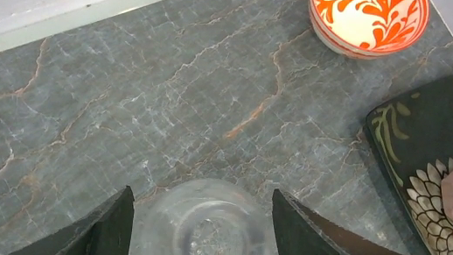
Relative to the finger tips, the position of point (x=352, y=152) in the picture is higher.
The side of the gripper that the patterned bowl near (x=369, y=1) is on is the right.
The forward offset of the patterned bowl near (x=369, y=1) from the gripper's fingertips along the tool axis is 11 inches.
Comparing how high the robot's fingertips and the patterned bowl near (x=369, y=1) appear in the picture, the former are lower.
